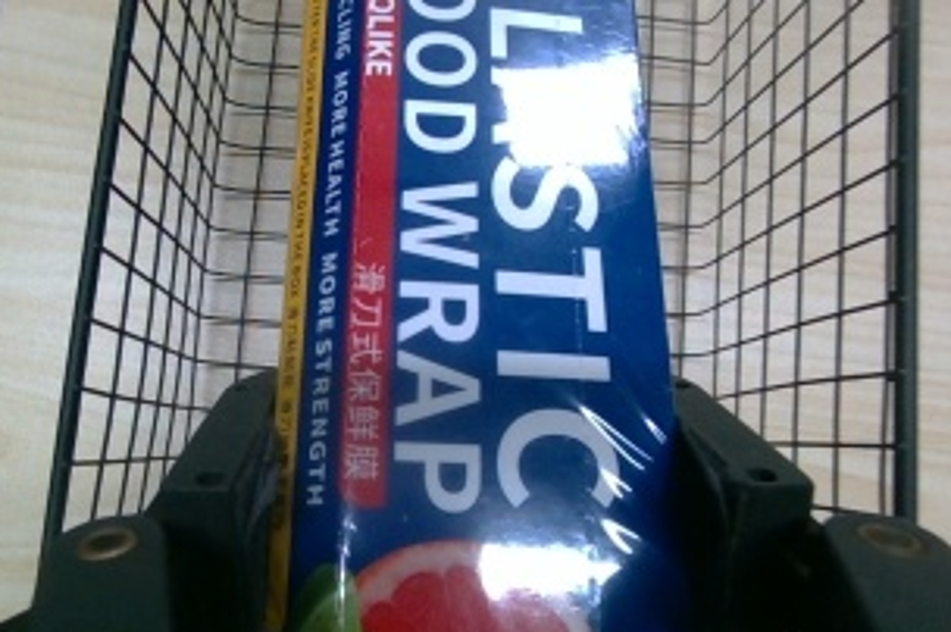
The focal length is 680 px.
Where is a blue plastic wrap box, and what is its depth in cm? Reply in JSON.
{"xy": [480, 348], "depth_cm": 8.2}
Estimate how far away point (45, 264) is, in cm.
19.5
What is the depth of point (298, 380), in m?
0.085
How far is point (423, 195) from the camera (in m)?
0.088
